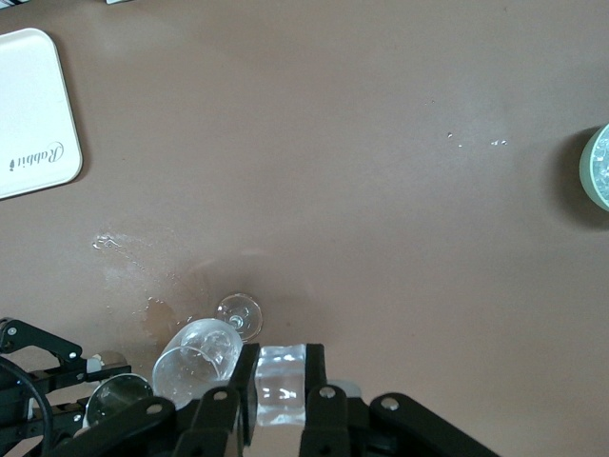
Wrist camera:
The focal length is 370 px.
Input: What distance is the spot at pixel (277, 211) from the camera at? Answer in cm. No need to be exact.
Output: 51 cm.
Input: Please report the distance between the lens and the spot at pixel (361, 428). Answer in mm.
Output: 106 mm.
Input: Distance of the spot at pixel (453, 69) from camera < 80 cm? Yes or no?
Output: Yes.
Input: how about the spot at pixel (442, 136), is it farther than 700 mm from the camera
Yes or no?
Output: No.
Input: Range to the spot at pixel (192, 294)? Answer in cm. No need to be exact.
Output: 52 cm.
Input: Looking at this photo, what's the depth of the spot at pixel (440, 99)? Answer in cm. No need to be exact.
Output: 48 cm.
